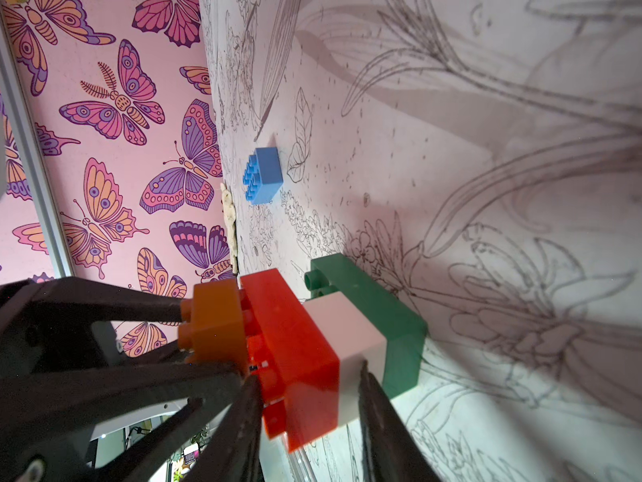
To bring the fingertips to the long green brick at (334,275), the gripper must move 0.4 in right, 0.4 in up and 2.0 in forward.
Centering the tool tip on the blue brick at (262,176) calls for a sideways translation of 1.7 in left.
Only counting the approach direction, the blue brick at (262,176) is forward of the fingertip plane by 6.5 in.
